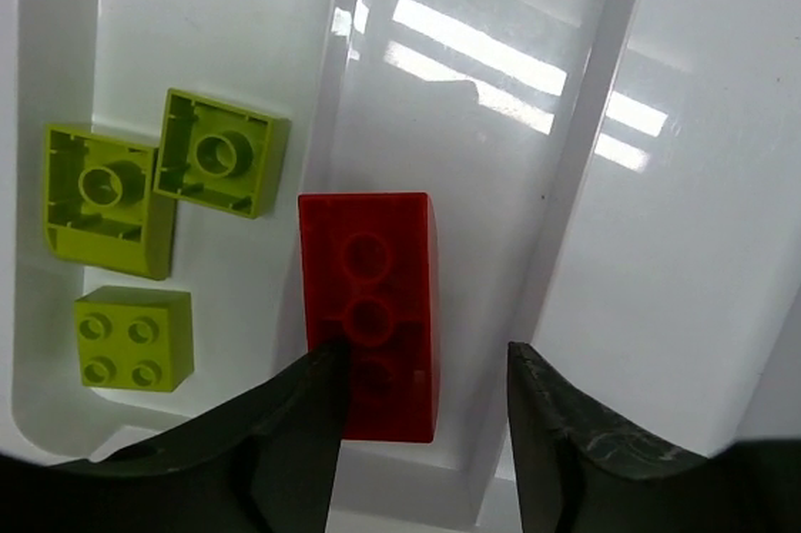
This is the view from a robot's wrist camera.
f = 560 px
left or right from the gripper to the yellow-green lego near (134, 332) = left
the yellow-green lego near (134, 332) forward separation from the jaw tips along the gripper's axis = 2.5 cm
